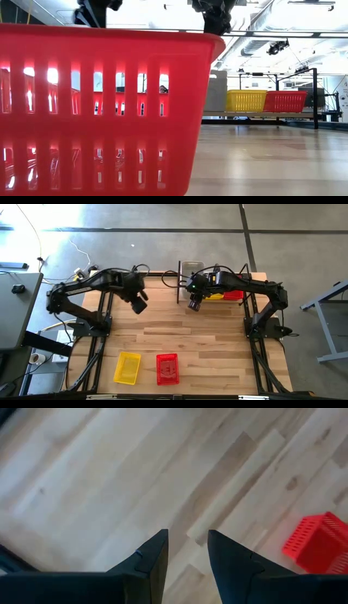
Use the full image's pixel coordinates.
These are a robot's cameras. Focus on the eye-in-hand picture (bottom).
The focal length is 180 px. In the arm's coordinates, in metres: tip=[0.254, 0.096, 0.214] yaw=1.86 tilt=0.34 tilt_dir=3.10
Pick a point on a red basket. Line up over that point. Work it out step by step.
Red basket: at (320, 543)
Where the gripper would land: (167, 514)
Error right in the image ≈ 0.284 m
Error up in the image ≈ -0.056 m
Image right, in the arm's axes = (cos(yaw), sin(yaw)) = (cos(1.86), sin(1.86)) = (-0.285, 0.958)
Image up, in the arm's axes = (-sin(yaw), cos(yaw)) = (-0.958, -0.285)
Move = error right * image right + error up * image up = 0.284 * (-0.285, 0.958) + (-0.056) * (-0.958, -0.285) = (-0.027, 0.288) m
New position = tip + move = (0.254, 0.096) + (-0.027, 0.288) = (0.227, 0.384) m
Length of the move = sqrt((-0.027)^2 + 0.288^2) = 0.289 m
Lined up before moving (within 0.02 m)? 0.289 >= 0.02, so no
